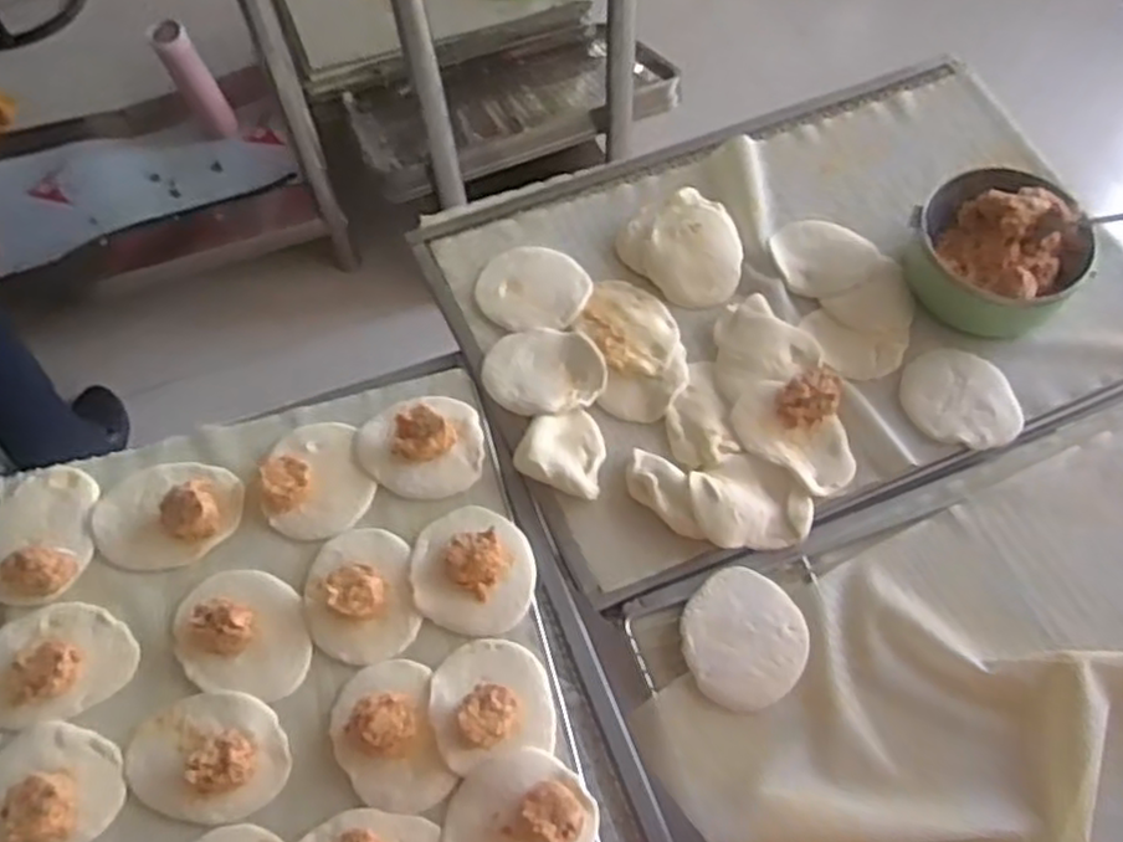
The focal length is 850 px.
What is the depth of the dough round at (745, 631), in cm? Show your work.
Endpoints: (745, 567), (745, 712)
Actual size ≈ 10.6 cm
Apparent size = 712 - 567 = 145 px
Depth = focal length * actual size / apparent size = 850 * 10.6 / 145 = 62.1 cm
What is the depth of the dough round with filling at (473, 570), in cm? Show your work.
Endpoints: (472, 504), (472, 637)
Actual size ≈ 9.9 cm
Apparent size = 637 - 504 = 133 px
Depth = focal length * actual size / apparent size = 850 * 9.9 / 133 = 63.3 cm
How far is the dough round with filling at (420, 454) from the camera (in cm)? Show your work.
Endpoints: (355, 448), (485, 448)
Actual size ≈ 10.4 cm
Apparent size = 485 - 355 = 130 px
Depth = focal length * actual size / apparent size = 850 * 10.4 / 130 = 68.0 cm
